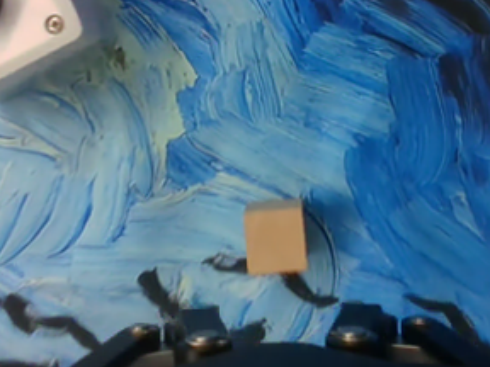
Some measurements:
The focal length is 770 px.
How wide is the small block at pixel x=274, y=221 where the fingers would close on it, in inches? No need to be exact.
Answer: 1 inch
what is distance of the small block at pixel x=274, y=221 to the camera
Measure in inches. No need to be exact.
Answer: 14 inches
